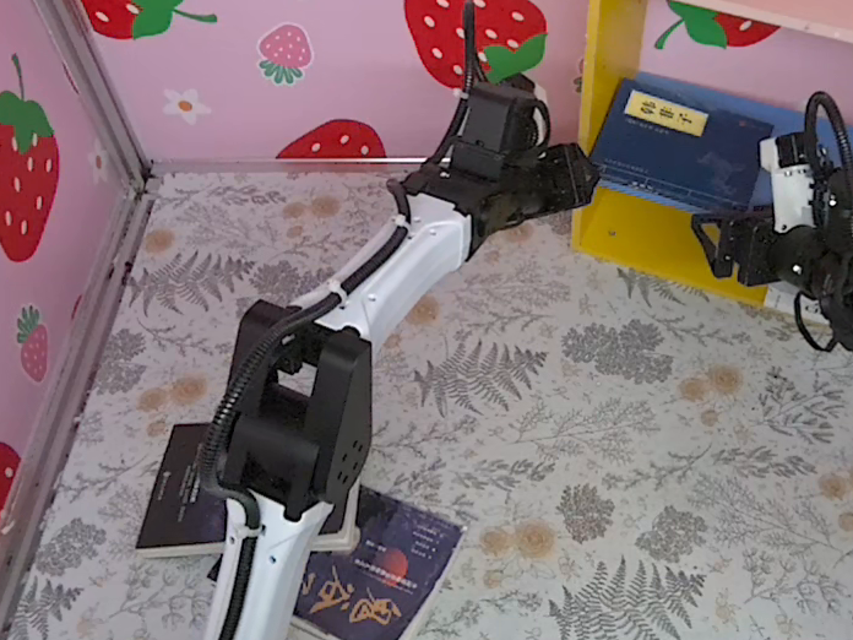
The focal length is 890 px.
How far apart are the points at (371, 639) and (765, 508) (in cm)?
41.6
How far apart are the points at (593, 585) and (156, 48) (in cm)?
82.3
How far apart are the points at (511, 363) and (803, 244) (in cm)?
37.3
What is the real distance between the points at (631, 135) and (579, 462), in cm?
37.5
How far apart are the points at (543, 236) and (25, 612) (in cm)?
70.0
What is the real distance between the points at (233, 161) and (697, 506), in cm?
80.2
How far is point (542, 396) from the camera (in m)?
1.01
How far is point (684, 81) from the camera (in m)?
1.16
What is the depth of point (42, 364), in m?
1.05
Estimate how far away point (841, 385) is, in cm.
102.4
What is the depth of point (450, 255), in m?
0.74
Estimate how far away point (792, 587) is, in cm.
87.5
